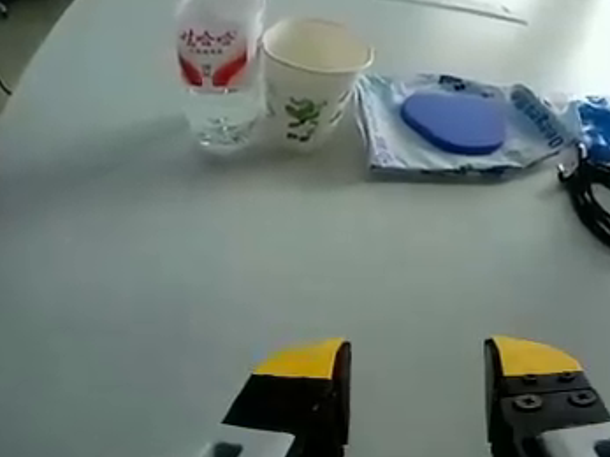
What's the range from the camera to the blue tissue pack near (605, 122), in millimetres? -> 323 millimetres
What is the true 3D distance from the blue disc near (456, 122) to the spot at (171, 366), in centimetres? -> 29.2 centimetres
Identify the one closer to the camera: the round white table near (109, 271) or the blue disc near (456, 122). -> the round white table
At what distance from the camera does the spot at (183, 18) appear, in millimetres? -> 176 millimetres
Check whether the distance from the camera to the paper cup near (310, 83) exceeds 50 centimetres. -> no
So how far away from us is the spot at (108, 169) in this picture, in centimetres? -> 25.6 centimetres
